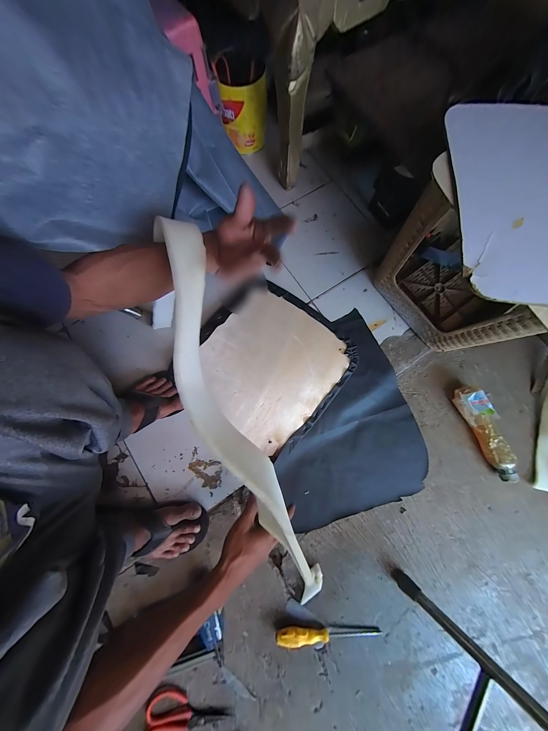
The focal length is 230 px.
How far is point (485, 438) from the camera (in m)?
0.538
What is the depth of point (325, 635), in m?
0.466
